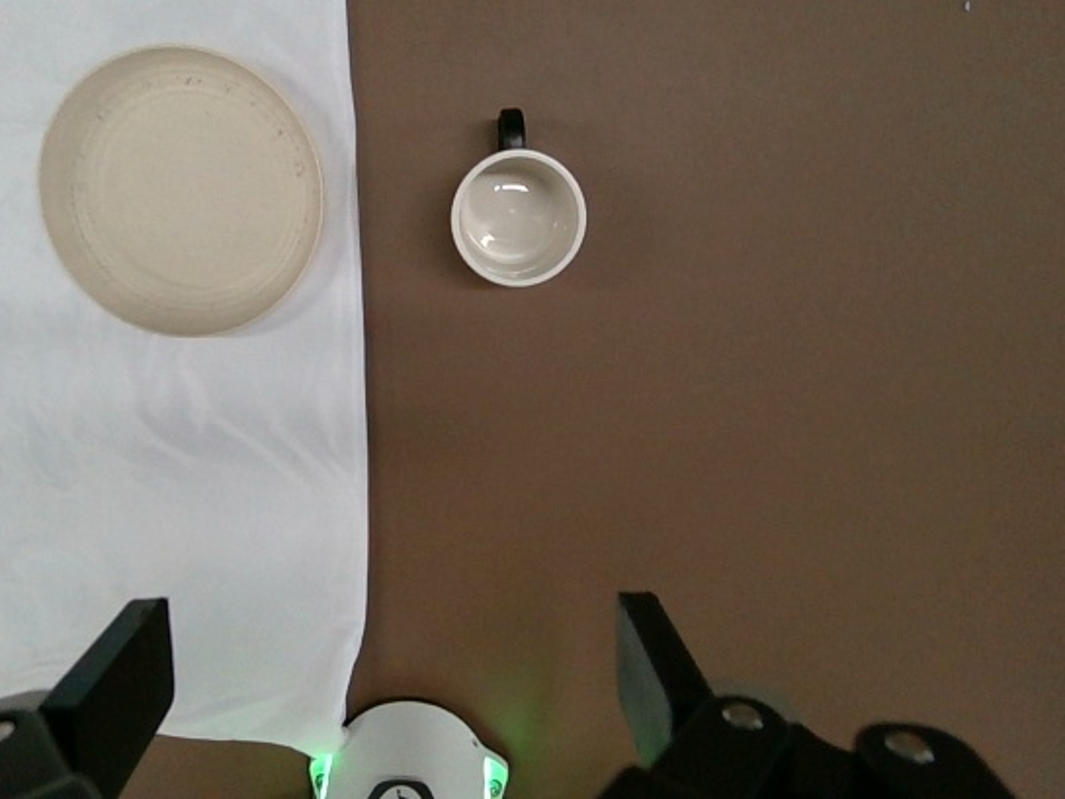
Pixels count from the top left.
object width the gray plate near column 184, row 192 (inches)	9.0
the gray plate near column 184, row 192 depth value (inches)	24.1
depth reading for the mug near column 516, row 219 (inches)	23.8
